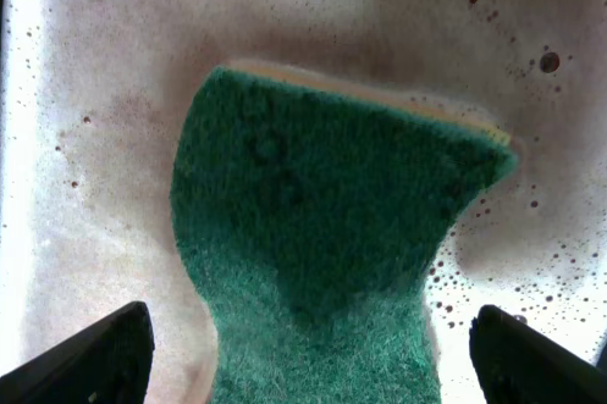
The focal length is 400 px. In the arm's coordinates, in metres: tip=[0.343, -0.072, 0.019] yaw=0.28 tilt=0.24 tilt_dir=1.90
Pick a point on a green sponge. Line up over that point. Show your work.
Green sponge: at (321, 269)
Where the gripper would land: (308, 325)
Error right in the picture ~ 0.004 m
Error up in the picture ~ 0.017 m
Picture right, in the arm's axes = (cos(yaw), sin(yaw)) = (cos(0.28), sin(0.28)) = (0.961, 0.276)
Picture up, in the arm's axes = (-sin(yaw), cos(yaw)) = (-0.276, 0.961)
Move = error right * picture right + error up * picture up = 0.004 * (0.961, 0.276) + 0.017 * (-0.276, 0.961) = (-0.001, 0.017) m
Goal = tip + move = (0.343, -0.072) + (-0.001, 0.017) = (0.342, -0.055) m
Distance to move = sqrt((-0.001)**2 + 0.017**2) = 0.017 m
Already lined up (within 0.02 m)? 0.017 < 0.02, so yes
